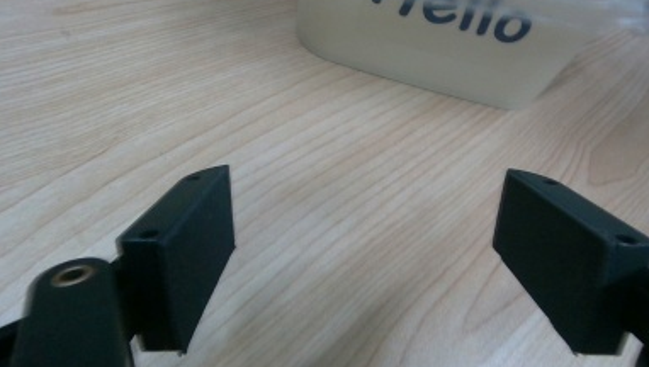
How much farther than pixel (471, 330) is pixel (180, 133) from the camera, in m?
~0.026 m.

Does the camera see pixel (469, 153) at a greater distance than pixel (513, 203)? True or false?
True.

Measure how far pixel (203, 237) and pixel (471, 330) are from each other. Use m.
~0.099 m.

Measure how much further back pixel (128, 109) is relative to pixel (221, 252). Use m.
~0.064 m.

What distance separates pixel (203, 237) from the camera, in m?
~0.079 m.

